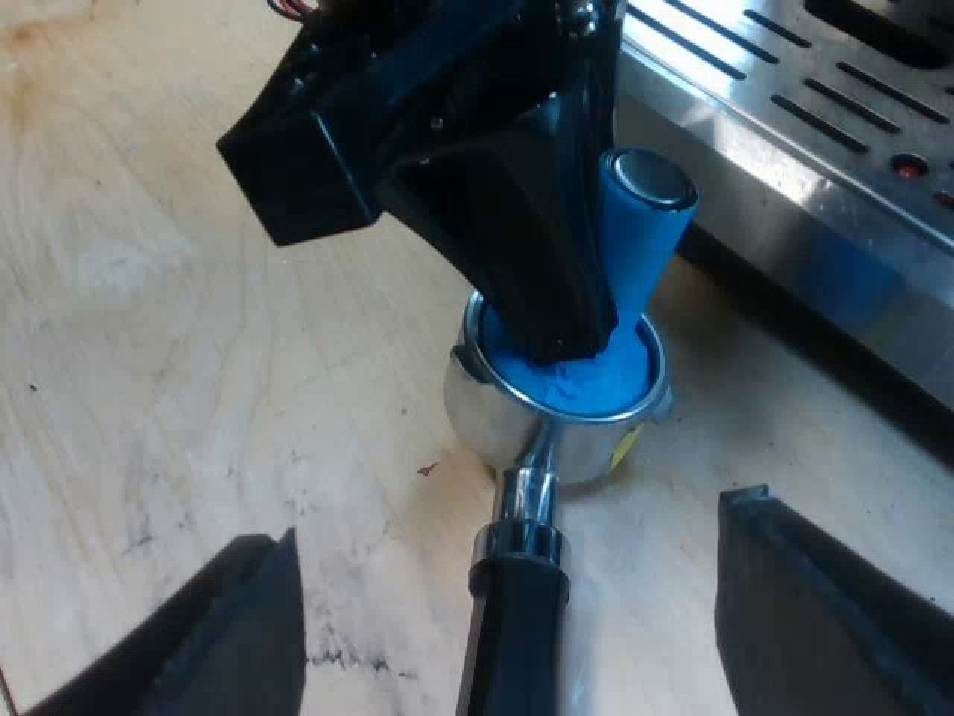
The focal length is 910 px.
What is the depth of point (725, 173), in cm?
28.3
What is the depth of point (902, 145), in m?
0.27
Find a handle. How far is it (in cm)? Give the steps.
Position in the image: (522, 592)
Opposite edges: (470, 634), (559, 642)
Span in the image = √((559 - 470)² + (642 - 634)²) = 89 px
True span ≈ 2.1 cm
Depth = focal length × true span / span in the image = 910 × 2.1 / 89 = 21.5 cm
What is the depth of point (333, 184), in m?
0.15
